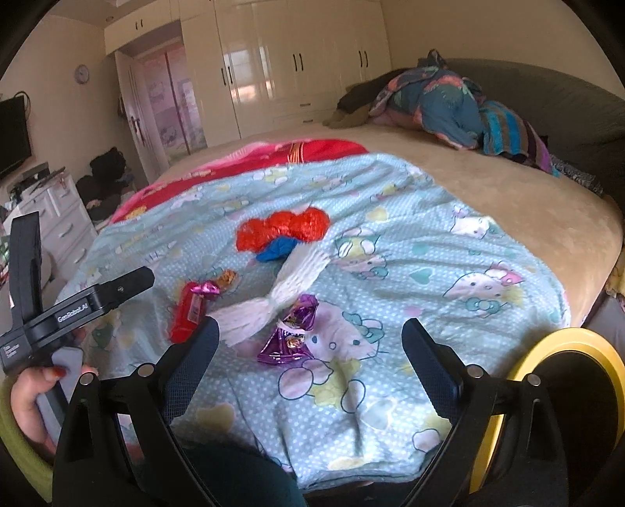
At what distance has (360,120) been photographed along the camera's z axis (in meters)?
1.366

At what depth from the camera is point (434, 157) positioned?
2.376 feet

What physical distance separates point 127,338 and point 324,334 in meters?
0.256

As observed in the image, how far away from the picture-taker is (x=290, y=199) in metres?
0.463

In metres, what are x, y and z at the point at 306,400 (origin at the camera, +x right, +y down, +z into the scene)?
(-0.004, 0.121, 0.174)

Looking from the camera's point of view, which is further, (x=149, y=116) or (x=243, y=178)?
(x=149, y=116)

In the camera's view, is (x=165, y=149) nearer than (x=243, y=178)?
No

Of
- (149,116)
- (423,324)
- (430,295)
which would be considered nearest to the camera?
(423,324)

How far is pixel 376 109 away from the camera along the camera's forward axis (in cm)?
128.8

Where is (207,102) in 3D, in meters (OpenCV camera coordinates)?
(-1.143, -1.691, 2.061)

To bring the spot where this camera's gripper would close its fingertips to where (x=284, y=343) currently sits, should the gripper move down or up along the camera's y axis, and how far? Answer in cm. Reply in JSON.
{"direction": "down", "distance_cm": 4.4}

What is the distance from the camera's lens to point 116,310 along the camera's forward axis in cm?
27.4

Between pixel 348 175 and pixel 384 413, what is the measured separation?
504mm

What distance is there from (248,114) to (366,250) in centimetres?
261.7

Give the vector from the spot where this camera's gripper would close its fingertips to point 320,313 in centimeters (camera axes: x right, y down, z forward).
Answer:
(0.8, 2.1, 10.2)

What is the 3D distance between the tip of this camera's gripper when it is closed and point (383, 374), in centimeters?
9.4

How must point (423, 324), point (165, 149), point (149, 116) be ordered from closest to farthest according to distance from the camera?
point (423, 324)
point (149, 116)
point (165, 149)

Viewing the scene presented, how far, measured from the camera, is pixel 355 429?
154mm

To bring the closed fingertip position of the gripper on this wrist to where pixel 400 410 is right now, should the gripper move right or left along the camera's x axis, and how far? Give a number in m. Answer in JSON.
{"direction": "right", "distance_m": 0.071}

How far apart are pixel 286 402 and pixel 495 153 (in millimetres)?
1094

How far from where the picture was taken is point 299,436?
0.506ft

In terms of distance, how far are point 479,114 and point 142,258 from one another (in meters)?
1.276

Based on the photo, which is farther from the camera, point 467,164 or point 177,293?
point 467,164

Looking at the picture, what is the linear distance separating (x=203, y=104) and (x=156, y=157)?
106.5cm

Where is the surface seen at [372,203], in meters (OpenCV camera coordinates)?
(0.108, -0.092, 0.404)

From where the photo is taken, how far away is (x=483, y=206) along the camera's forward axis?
42.5 cm

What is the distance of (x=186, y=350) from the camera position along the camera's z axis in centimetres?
8.0
